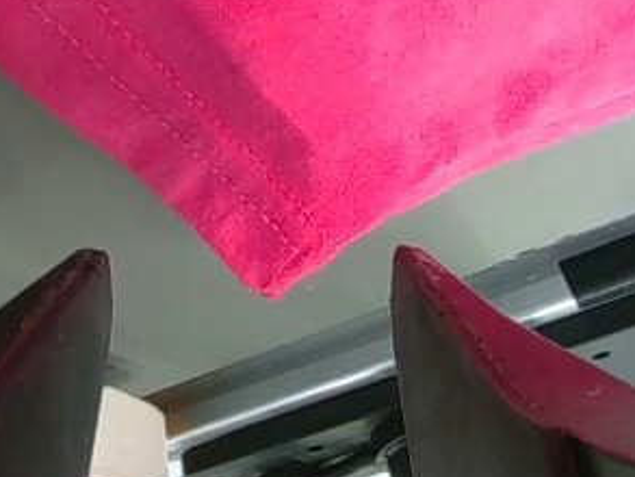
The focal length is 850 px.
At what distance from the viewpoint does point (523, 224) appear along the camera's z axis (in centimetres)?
21.4

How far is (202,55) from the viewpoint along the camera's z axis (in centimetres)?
13.4

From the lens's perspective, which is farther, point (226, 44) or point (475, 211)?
point (475, 211)

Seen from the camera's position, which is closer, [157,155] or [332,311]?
[157,155]

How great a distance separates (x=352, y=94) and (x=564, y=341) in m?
0.148

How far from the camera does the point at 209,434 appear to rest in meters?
0.302

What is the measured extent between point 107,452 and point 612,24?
0.153 meters

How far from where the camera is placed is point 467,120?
0.168 metres

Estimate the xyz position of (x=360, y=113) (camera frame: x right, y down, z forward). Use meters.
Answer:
(0.008, -0.023, 0.158)

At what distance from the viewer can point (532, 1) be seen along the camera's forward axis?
0.143m

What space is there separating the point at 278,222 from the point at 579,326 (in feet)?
0.444

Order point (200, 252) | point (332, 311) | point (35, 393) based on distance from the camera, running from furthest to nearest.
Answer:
1. point (332, 311)
2. point (200, 252)
3. point (35, 393)

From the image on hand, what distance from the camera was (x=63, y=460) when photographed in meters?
0.114

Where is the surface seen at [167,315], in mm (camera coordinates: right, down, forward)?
(-39, 20, 219)

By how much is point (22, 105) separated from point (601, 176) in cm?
13.1

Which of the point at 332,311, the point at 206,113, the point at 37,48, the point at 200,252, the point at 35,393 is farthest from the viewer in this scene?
the point at 332,311

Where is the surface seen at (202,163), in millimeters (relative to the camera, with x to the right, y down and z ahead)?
(-21, -14, 156)

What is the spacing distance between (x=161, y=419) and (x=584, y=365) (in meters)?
0.167

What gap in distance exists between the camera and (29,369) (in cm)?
9.5

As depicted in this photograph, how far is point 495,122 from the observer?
0.170m

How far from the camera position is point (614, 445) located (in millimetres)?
69
